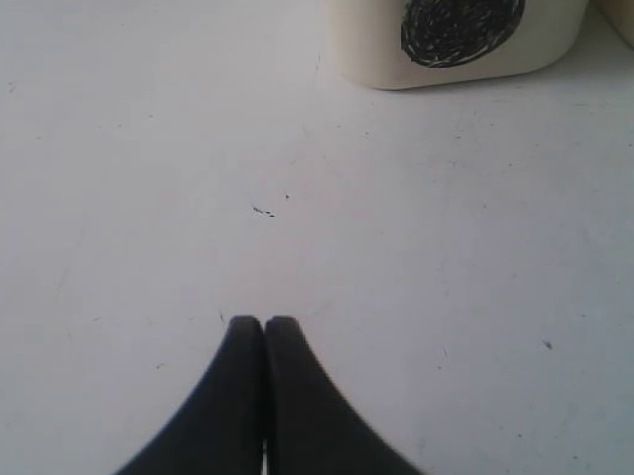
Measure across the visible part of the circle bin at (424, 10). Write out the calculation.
True size ≈ 14.7 cm
Edges: (325, 13), (583, 13)
Size in the image = 583 - 325 = 258 px
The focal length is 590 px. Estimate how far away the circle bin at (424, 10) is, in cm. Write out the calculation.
Distance = focal length × true size / size in the image = 590 × 14.7 / 258 = 33.6 cm
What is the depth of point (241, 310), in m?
0.280
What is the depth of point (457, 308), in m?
0.265
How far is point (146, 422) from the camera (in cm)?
24.7
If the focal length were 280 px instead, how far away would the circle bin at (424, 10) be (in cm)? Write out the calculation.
Distance = focal length × true size / size in the image = 280 × 14.7 / 258 = 16.0 cm
